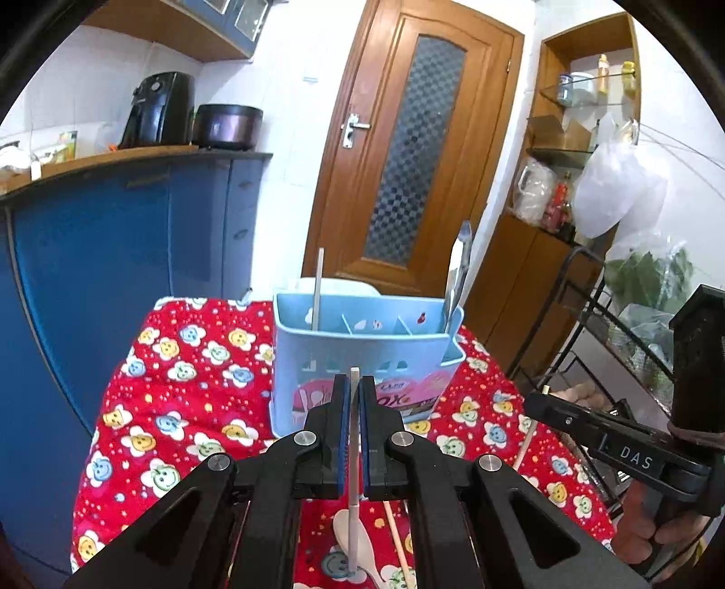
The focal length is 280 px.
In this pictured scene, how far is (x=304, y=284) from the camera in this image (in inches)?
15.30

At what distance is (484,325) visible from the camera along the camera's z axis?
4.016 feet

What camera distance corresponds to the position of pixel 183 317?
1.232 feet

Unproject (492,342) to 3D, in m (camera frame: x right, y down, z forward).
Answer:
(0.597, 0.141, 1.132)

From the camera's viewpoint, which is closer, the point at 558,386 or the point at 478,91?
the point at 558,386

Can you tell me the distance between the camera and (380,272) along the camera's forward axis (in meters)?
1.511

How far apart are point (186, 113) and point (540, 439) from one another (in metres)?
1.252

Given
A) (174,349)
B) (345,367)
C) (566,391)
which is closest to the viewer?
(345,367)

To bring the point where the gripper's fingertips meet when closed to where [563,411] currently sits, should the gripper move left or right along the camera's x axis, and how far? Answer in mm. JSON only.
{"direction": "right", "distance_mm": 133}

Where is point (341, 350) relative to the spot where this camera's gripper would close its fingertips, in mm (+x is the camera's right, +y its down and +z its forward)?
(-11, -5, 79)

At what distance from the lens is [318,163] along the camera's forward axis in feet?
4.059

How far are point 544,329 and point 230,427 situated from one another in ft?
3.072

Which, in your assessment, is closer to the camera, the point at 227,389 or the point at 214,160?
the point at 227,389

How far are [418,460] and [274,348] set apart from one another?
174 mm

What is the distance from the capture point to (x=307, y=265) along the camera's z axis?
1490mm

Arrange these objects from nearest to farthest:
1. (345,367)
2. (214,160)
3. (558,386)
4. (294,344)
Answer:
(294,344), (345,367), (558,386), (214,160)

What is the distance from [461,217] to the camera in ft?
4.437

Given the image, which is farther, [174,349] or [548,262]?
[548,262]

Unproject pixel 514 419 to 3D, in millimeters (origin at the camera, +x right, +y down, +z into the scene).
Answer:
(222, 153, 329)

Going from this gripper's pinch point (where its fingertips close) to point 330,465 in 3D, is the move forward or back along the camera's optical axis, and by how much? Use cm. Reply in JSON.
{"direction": "back", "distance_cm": 6.3}

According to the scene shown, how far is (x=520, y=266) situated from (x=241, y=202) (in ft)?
4.017

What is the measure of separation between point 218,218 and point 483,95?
138.8cm

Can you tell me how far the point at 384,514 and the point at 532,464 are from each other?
0.670ft

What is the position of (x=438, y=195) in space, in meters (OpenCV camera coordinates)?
(0.416, -0.585, 1.301)

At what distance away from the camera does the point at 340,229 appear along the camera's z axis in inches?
54.46

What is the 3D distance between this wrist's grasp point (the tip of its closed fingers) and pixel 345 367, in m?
0.091

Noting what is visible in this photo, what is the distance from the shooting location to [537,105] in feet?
2.873
